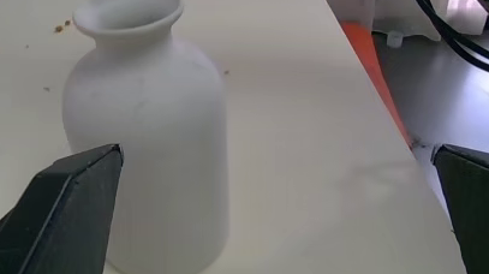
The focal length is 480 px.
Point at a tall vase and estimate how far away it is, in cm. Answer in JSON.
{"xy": [143, 91], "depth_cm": 19.5}
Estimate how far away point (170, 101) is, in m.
0.20
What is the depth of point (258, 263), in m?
0.25
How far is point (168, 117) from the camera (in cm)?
20.2
